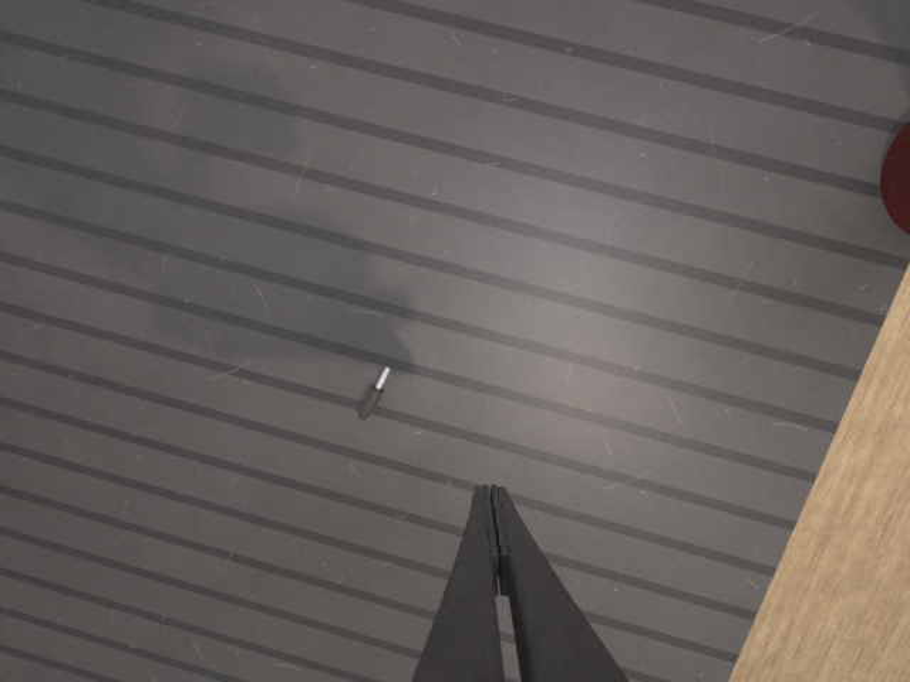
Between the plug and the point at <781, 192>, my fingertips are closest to the plug.
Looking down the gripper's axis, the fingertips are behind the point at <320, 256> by 0.126 metres.
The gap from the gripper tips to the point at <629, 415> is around 0.159 metres.
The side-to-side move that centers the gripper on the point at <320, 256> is 0.114 metres left.
